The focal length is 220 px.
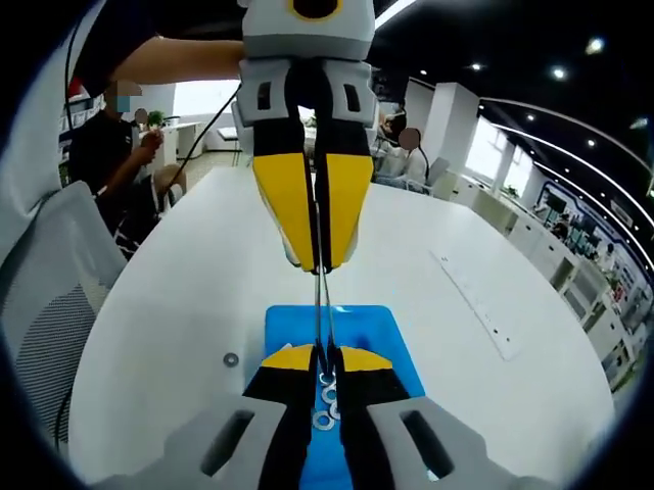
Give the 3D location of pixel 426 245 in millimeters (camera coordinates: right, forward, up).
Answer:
(225, 463, 10)

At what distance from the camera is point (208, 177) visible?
0.567 m

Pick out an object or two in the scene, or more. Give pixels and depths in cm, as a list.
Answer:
- power strip (477, 302): 32.3 cm
- washers (327, 396): 16.6 cm

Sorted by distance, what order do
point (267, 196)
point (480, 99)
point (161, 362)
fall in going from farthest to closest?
point (480, 99), point (161, 362), point (267, 196)

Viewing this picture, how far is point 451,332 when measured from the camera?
0.259 m

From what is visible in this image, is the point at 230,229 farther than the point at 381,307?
Yes

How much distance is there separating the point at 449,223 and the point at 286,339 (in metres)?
0.654

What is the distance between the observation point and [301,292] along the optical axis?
27.6cm

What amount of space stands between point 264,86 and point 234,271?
24.6 cm

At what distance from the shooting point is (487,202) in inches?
90.28

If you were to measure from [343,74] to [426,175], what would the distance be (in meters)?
2.330

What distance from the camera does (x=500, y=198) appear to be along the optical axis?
2327 millimetres

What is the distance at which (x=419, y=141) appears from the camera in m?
1.896

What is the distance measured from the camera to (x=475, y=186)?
2.415 metres

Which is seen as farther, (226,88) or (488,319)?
(226,88)

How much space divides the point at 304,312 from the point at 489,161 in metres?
5.665

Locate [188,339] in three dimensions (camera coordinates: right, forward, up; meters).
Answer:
(-0.148, 0.178, -0.094)

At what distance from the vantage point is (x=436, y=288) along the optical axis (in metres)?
0.338
